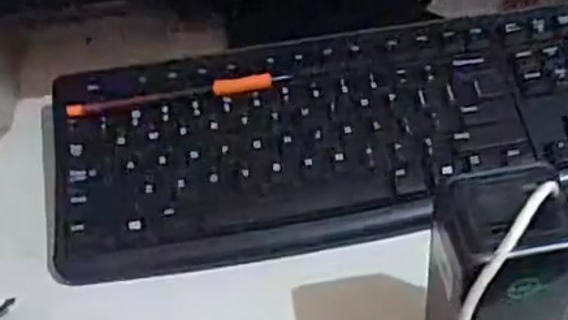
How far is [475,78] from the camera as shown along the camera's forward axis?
49.6 centimetres

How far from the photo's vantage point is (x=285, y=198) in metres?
0.46

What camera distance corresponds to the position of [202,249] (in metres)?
0.46

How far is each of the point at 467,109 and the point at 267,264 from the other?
0.524 ft

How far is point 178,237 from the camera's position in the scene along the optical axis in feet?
1.49

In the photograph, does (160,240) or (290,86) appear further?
(290,86)

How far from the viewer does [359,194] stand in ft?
1.50

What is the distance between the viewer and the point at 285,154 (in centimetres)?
47.5

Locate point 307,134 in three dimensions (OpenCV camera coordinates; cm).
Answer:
(1.5, -1.6, 48.1)

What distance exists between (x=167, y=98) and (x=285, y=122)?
0.08 metres

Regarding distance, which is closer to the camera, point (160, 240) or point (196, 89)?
point (160, 240)

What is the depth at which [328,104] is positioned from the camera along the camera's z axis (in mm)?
491

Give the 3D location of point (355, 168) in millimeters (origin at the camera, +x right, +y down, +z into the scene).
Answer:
(44, 5, 465)

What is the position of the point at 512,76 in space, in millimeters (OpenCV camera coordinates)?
(151, -56, 496)

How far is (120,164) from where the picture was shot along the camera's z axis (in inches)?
18.89

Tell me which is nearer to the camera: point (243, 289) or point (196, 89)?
point (243, 289)

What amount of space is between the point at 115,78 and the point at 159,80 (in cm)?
2.7

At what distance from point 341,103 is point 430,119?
0.190 ft

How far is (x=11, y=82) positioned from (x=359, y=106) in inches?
9.27

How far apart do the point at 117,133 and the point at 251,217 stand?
3.98 inches

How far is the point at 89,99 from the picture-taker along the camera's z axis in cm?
50.1
